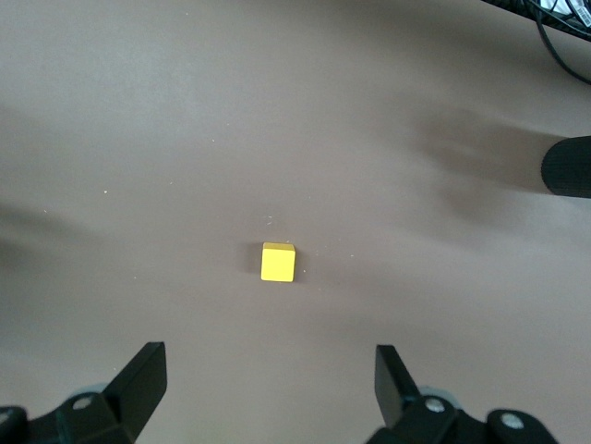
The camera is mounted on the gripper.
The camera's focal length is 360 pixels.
<question>How far off is the yellow block from the hand's fingertips?
[1] 3.3 in
[2] 5.4 in
[3] 15.0 in
[4] 9.0 in</question>
<answer>[3]</answer>
